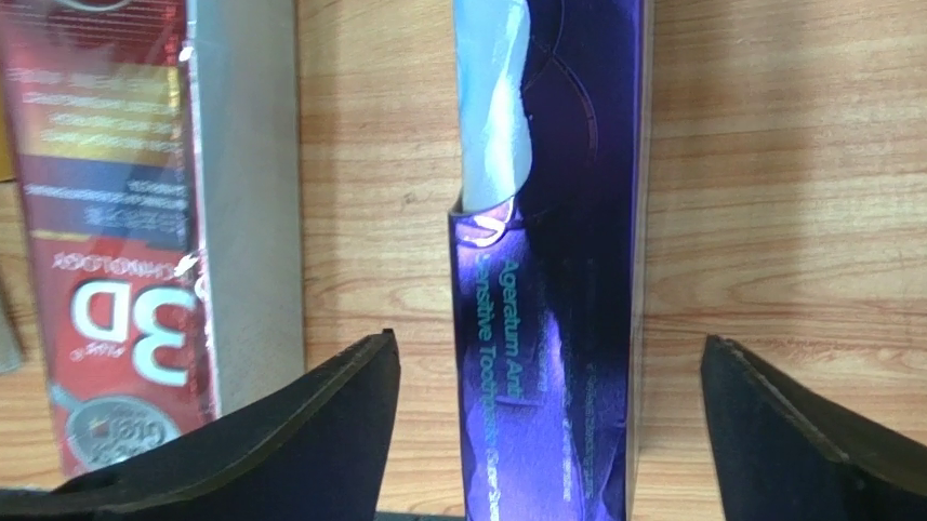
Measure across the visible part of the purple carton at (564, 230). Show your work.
Real size ≈ 3.8 cm
Edges: (449, 230), (636, 230)
Size in pixels = 636 - 449 = 187 px
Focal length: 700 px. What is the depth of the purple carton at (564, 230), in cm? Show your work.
Depth = focal length * real size / size in pixels = 700 * 3.8 / 187 = 14.2 cm
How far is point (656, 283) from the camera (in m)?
0.188
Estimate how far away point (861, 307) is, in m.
0.179
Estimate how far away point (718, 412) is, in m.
0.139
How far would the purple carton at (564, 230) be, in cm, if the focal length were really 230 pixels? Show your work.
Depth = focal length * real size / size in pixels = 230 * 3.8 / 187 = 4.7 cm
